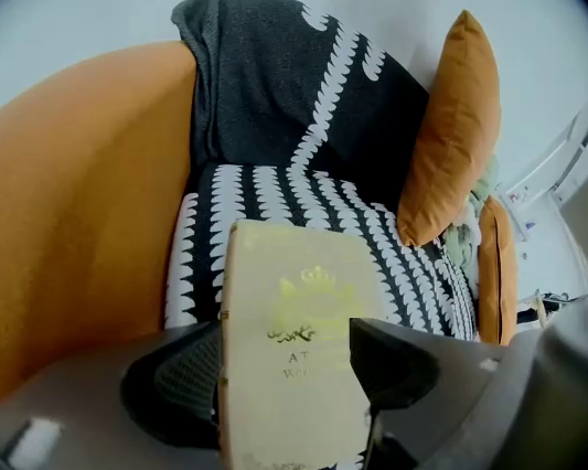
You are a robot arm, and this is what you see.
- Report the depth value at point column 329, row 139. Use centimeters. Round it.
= 30
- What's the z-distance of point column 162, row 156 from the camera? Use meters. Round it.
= 0.12
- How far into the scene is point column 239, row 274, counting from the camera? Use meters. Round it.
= 0.12
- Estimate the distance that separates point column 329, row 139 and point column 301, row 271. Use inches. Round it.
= 11
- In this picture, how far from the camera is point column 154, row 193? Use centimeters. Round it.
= 12
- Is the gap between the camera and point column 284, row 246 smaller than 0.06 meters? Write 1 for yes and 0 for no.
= 0
